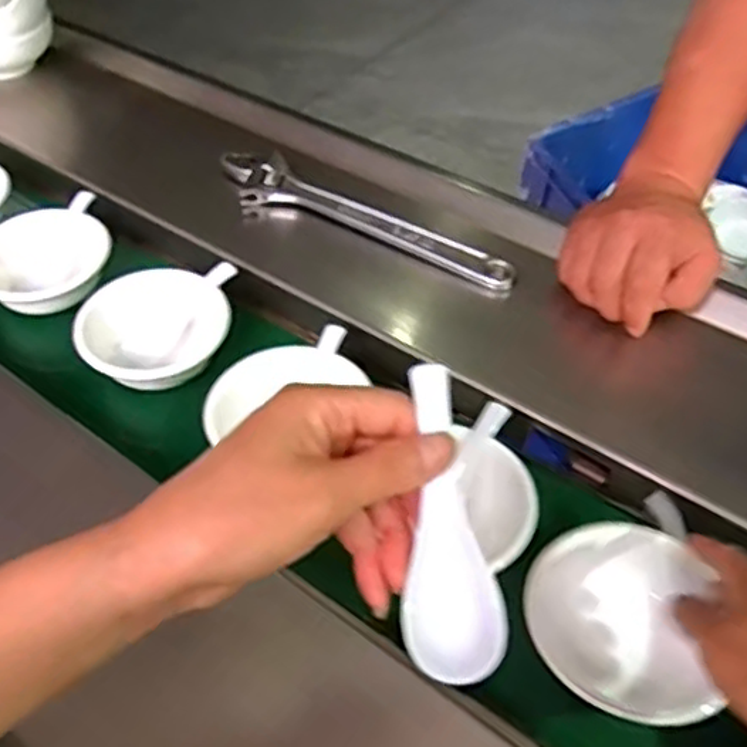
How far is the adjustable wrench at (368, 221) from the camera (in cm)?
69.2
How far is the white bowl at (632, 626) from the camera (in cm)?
46.7
